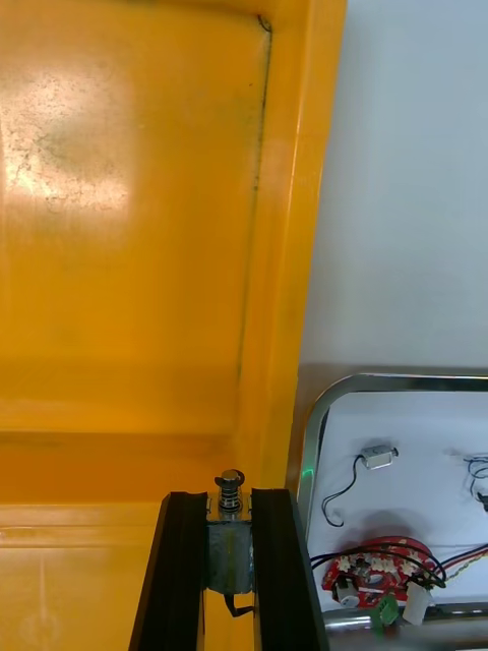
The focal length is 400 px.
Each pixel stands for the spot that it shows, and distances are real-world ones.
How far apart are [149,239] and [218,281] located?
0.166ft

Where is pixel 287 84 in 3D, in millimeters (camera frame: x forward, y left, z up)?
(200, -27, 117)

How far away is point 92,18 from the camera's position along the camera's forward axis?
22.0 centimetres

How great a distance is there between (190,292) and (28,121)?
0.136 meters

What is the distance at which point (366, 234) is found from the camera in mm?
268

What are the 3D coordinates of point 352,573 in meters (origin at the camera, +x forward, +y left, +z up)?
(0.326, -0.097, -0.212)

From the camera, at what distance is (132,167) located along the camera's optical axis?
240 mm

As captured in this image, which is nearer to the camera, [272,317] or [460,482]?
[272,317]

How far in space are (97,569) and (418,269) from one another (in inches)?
12.91

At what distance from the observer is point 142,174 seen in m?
0.242

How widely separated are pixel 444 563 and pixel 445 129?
0.347m

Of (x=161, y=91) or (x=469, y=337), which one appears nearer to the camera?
(x=161, y=91)

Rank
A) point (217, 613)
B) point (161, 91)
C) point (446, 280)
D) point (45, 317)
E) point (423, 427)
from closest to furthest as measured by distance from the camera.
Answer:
point (161, 91) → point (45, 317) → point (446, 280) → point (423, 427) → point (217, 613)

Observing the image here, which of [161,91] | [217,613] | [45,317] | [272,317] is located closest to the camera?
[272,317]

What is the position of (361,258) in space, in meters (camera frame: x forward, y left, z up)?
(0.272, -0.087, 0.039)

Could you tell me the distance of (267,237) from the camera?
8.92 inches

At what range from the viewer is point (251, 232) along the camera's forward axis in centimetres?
25.7

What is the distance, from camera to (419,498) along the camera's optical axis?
1.065ft

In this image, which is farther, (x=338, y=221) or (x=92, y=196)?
(x=338, y=221)

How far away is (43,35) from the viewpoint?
219 mm

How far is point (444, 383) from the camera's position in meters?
0.285

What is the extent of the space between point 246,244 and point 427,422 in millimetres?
197

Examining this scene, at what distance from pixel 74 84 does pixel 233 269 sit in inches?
5.54
